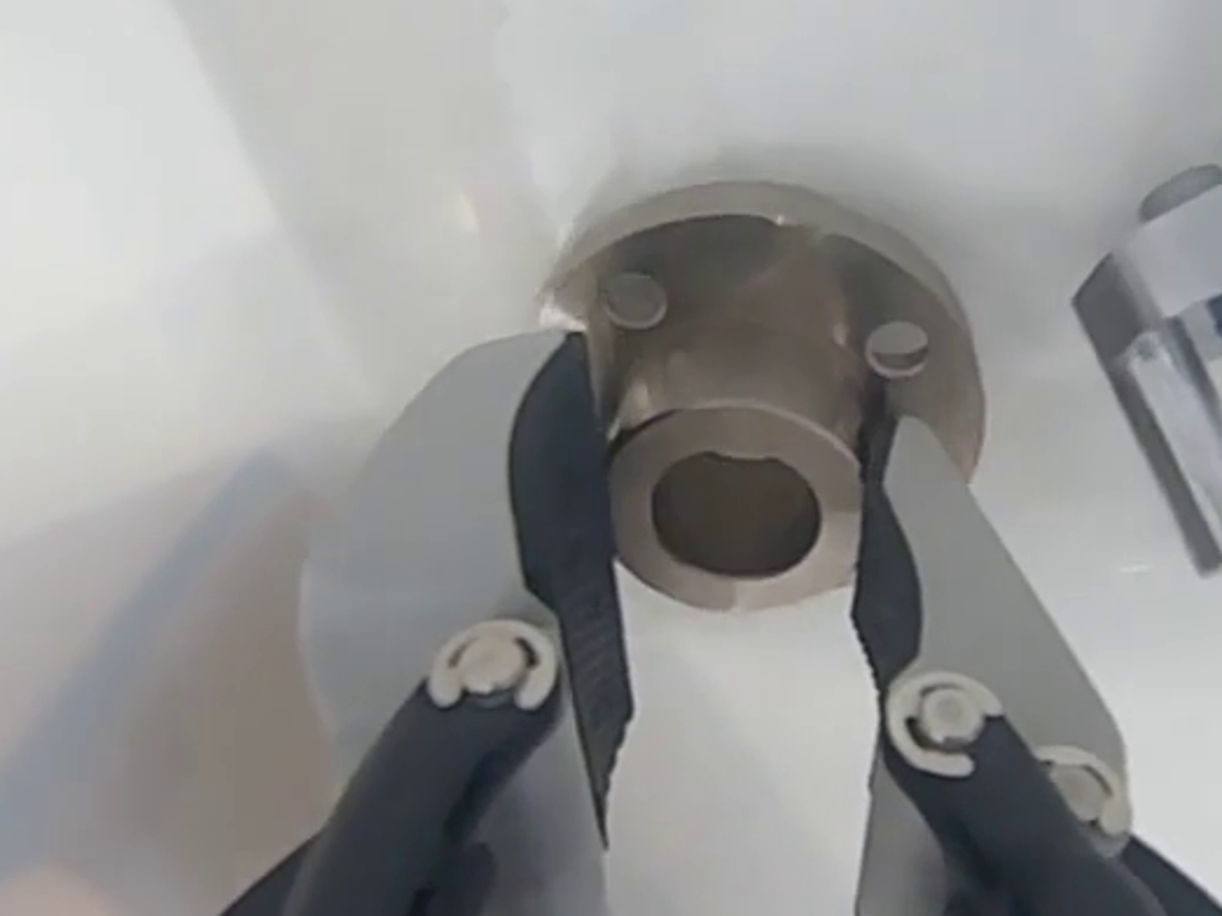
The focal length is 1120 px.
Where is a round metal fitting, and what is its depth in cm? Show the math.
Pixel: (751, 314)
Edges: (723, 182), (833, 586)
Size in the image = sqrt((833 - 723)**2 + (586 - 182)**2) = 419 px
Real size ~ 4.9 cm
Depth = focal length * real size / size in the image = 1120 * 4.9 / 419 = 13.1 cm
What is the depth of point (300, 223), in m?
0.134
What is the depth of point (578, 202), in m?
0.130
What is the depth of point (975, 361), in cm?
13.2
